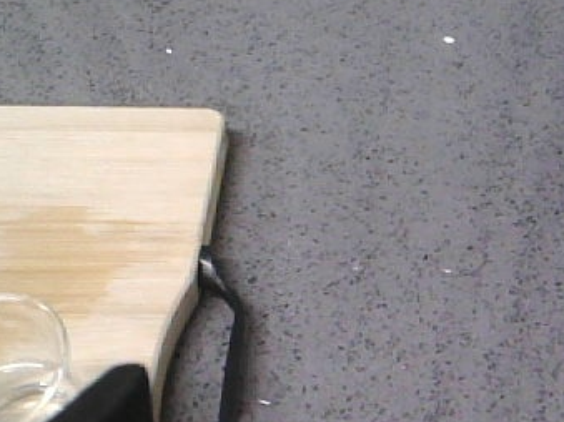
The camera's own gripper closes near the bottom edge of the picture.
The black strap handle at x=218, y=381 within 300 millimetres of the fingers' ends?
Yes
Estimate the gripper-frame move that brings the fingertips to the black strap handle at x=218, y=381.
65 millimetres left, 100 millimetres down, 161 millimetres forward
